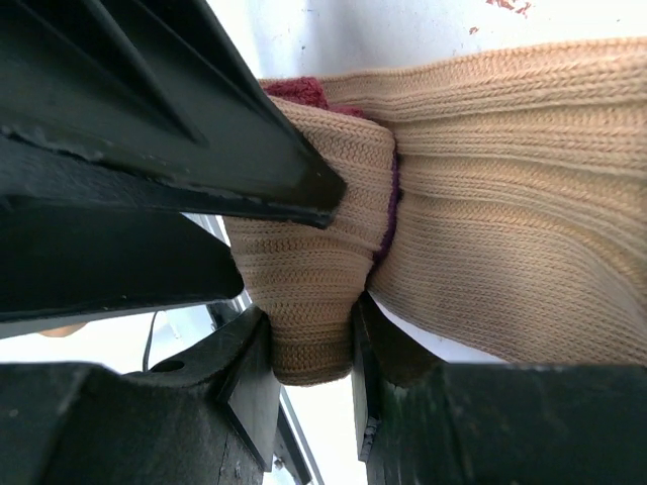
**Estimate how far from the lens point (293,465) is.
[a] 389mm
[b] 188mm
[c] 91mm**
[a] 389mm

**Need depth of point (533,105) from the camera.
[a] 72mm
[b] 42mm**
[a] 72mm

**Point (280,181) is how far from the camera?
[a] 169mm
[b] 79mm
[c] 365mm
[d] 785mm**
[b] 79mm

